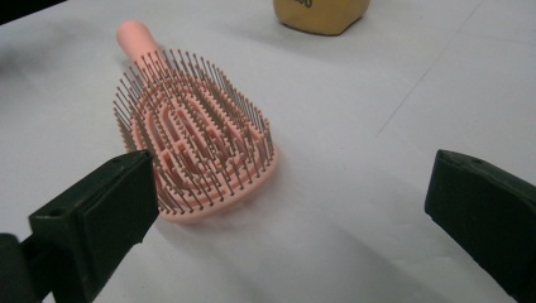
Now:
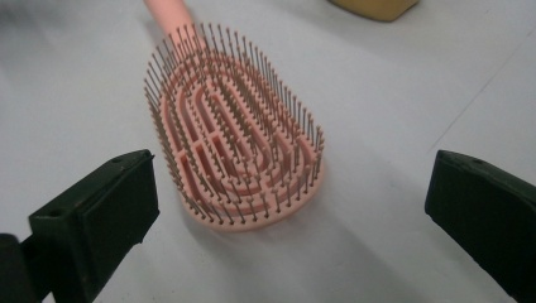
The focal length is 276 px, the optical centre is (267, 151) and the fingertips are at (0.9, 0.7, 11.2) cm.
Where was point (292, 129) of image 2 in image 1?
[248, 128]
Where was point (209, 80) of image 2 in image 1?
[174, 98]
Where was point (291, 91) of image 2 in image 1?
[244, 96]
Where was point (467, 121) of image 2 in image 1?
[410, 106]
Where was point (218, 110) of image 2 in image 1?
[183, 122]
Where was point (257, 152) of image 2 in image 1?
[216, 151]
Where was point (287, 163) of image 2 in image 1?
[243, 158]
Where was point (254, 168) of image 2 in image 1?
[213, 164]
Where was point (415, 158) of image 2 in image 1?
[365, 143]
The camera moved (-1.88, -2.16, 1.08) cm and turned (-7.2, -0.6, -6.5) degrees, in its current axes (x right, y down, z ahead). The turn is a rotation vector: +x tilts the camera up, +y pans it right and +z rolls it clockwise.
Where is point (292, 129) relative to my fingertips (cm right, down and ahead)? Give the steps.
In image 1: (248, 128)
Lens distortion: small
Corrected for the turn = (248, 128) rotated by (7.2, 0.6, 6.5) degrees = (255, 91)
Disparity in y = 91 − 129 = -38 px
Pixels from centre = 91 − 151 = -60 px
Depth = (focal length × move down − pixels from centre × move ahead) ÷ disparity = (276 × (-2.16) − (-60) × 1.08) ÷ (-38) = (-596.16 − (-64.8)) ÷ (-38) = -531.36 ÷ (-38) = 14.0 cm
Right of the camera = (x − centre x) × depth ÷ focal length = (292 − 267) × 14.0 ÷ 276 = 1.3 cm
Down from the camera = (y − centre y) × depth ÷ focal length = (129 − 151) × 14.0 ÷ 276 = -1.1 cm
Offset = (right, down, depth) − fingertips = (1.3, -1.1, 14.0) − (0.9, 0.7, 11.2) = (0.4, -1.8, 2.8) cm
Would the fingertips close on that exact spot? no
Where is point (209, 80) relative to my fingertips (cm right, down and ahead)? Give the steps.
In image 1: (174, 98)
Lens distortion: small
Corrected for the turn = (174, 98) rotated by (7.2, 0.6, 6.5) degrees = (183, 51)
Disparity in y = 51 − 80 = -29 px
Pixels from centre = 51 − 151 = -100 px
Depth = (focal length × move down − pixels from centre × move ahead) ÷ disparity = (276 × (-2.16) − (-100) × 1.08) ÷ (-29) = (-596.16 − (-108)) ÷ (-29) = -488.16 ÷ (-29) = 16.8 cm
Right of the camera = (x − centre x) × depth ÷ focal length = (209 − 267) × 16.8 ÷ 276 = -3.5 cm
Down from the camera = (y − centre y) × depth ÷ focal length = (80 − 151) × 16.8 ÷ 276 = -4.3 cm
Offset = (right, down, depth) − fingertips = (-3.5, -4.3, 16.8) − (0.9, 0.7, 11.2) = (-4.4, -5.0, 5.6) cm
Would the fingertips close on that exact spot? no
